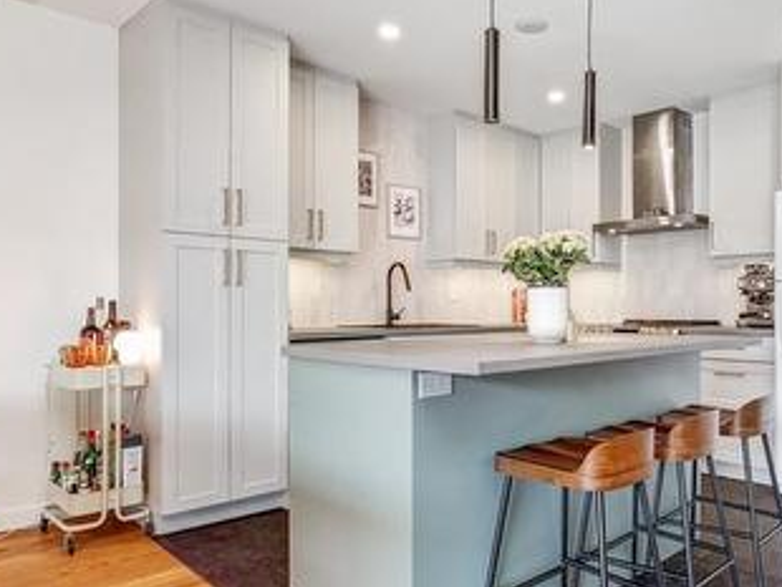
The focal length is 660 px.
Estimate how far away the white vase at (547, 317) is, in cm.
229.7
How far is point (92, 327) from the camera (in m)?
3.10
